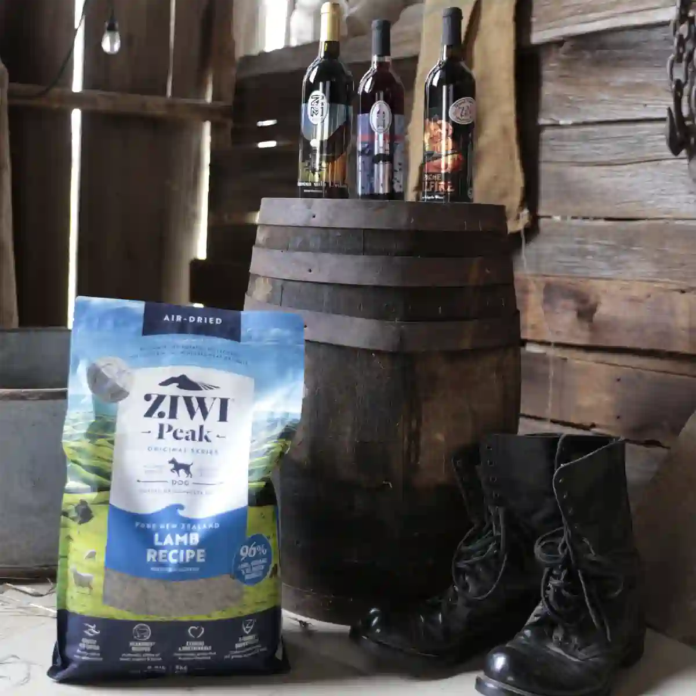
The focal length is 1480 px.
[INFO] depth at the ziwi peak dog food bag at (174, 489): 6 feet
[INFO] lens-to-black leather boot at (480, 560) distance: 6 feet
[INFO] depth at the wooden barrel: 6 feet
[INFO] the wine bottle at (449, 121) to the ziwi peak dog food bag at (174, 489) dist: 2 feet
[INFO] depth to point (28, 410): 7 feet
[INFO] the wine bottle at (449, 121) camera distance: 7 feet
